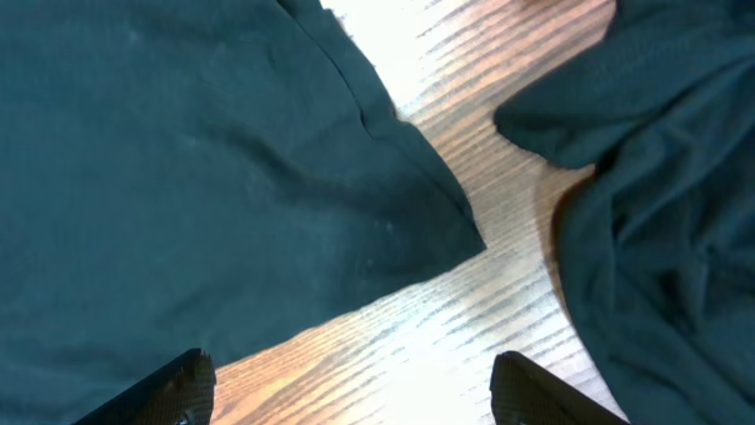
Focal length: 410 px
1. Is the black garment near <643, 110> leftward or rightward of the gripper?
Right
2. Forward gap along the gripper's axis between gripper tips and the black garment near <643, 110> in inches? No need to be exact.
~4 inches
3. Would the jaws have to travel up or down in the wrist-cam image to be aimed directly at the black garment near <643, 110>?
Up
